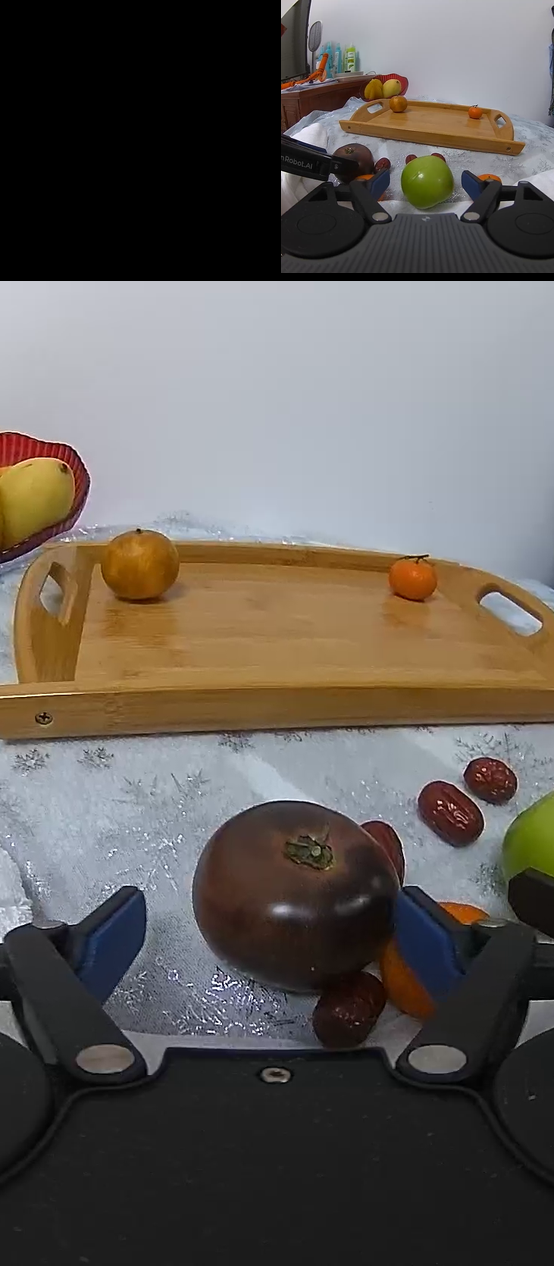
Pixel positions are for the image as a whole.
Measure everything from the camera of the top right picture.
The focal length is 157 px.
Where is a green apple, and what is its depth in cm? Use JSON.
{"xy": [427, 182], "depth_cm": 13.9}
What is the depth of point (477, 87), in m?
0.706
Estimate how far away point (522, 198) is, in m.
0.067
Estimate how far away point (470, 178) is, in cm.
11.6
